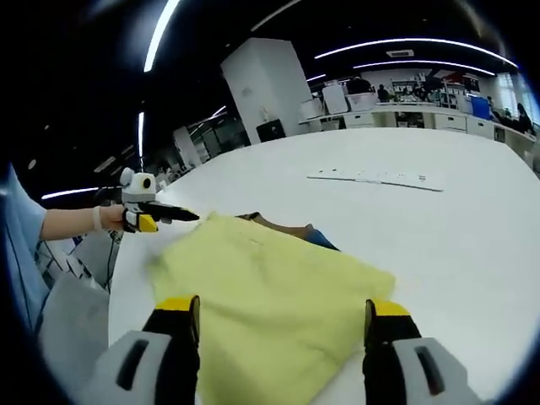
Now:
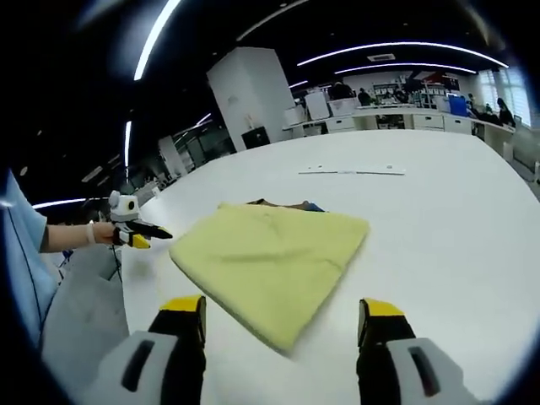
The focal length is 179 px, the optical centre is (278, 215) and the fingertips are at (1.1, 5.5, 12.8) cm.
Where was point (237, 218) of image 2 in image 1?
[221, 239]
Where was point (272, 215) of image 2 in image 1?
[260, 243]
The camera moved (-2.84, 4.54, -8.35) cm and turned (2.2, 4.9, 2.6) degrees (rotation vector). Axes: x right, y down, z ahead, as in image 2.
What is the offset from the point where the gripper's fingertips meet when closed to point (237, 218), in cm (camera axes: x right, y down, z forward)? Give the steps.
In image 1: (221, 239)
Lens distortion: small
Without the rotation = (221, 239) rotated by (-2.2, -4.9, -2.6) degrees = (205, 250)
Shift in x = 205 - 237 = -32 px
Pixels from centre = 205 - 278 = -73 px
Depth = (focal length × move right - pixels from centre × move ahead) / shift = (179 × (-2.84) - (-73) × (-8.35)) / (-32) = (-508.36 - 609.55) / (-32) = -1117.91 / (-32) = 34.9 cm
Right of the camera ≈ -8.3 cm
Down from the camera ≈ 0.5 cm
Offset = (right, down, depth) - fingertips = (-8.3, 0.5, 34.9) - (1.1, 5.5, 12.8) = (-9.4, -5.0, 22.1) cm
Is that point where the fingertips would close? no
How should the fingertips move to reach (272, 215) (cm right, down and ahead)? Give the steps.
In image 1: (260, 243)
Lens distortion: small
Without the rotation = (260, 243) rotated by (-2.2, -4.9, -2.6) degrees = (246, 252)
Shift in y = 252 - 215 = 37 px
Pixels from centre = 252 - 215 = 37 px
Depth = (focal length × move down - pixels from centre × move ahead) / shift = (179 × 4.54 - 37 × (-8.35)) / 37 = (812.66 - (-308.95)) / 37 = 1121.61 / 37 = 30.3 cm
Right of the camera ≈ -1.2 cm
Down from the camera ≈ 0.0 cm
Offset = (right, down, depth) - fingertips = (-1.2, 0.0, 30.3) - (1.1, 5.5, 12.8) = (-2.3, -5.5, 17.5) cm
Is that point where the fingertips would close? no
